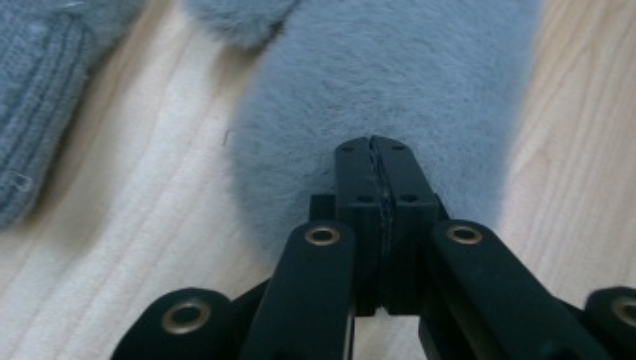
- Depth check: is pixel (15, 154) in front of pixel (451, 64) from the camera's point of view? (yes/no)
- Yes
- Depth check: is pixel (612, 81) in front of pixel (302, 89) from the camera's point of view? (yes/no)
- No
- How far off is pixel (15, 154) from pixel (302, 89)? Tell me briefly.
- 73 mm
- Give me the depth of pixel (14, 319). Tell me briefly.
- 114 mm or so.
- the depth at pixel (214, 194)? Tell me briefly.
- Estimated at 126 mm.
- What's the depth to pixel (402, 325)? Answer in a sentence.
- It's about 115 mm away.
